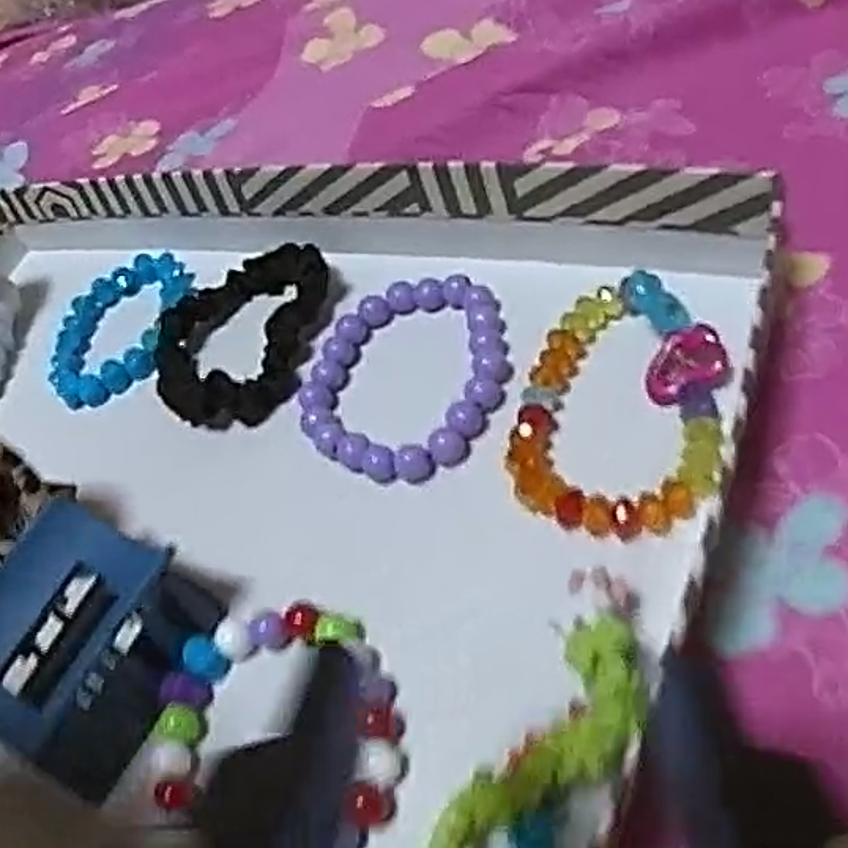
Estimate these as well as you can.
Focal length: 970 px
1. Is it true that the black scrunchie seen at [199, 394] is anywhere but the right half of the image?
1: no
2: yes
2
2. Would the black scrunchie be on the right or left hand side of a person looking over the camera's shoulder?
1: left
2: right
1
